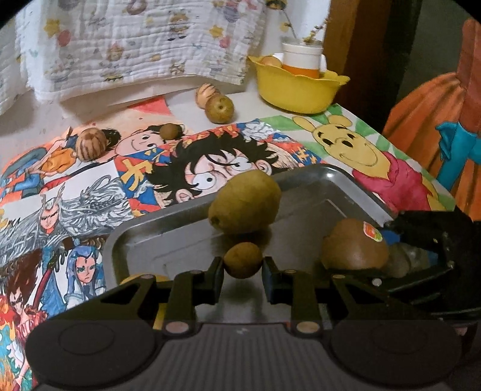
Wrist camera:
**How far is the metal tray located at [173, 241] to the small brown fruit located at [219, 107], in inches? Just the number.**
9.4

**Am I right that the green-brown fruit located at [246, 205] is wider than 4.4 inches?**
No.

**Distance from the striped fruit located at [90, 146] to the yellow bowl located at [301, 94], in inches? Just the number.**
14.8

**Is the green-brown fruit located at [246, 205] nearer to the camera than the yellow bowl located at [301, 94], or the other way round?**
green-brown fruit

